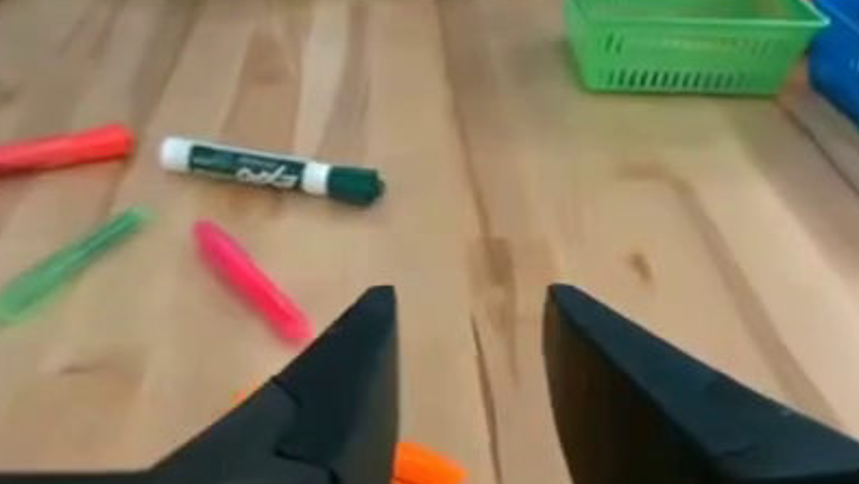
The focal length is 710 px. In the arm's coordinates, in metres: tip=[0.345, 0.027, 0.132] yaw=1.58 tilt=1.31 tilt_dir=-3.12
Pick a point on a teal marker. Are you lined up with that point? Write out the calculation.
Teal marker: pixel (286, 173)
Spot straight below the gripper: below the picture
Offset right in the picture ~ -0.080 m
Offset up in the picture ~ 0.224 m
Picture right, in the arm's axes = (cos(yaw), sin(yaw)) = (cos(1.58), sin(1.58)) = (-0.009, 1.000)
Picture up, in the arm's axes = (-sin(yaw), cos(yaw)) = (-1.000, -0.009)
Move = offset right * picture right + offset up * picture up = -0.080 * (-0.009, 1.000) + 0.224 * (-1.000, -0.009) = (-0.223, -0.082) m
New position = tip + move = (0.345, 0.027) + (-0.223, -0.082) = (0.122, -0.055) m
Length of the move = sqrt((-0.223)**2 + (-0.082)**2) = 0.238 m
Lined up (within 0.02 m)? 0.238 >= 0.02, so no
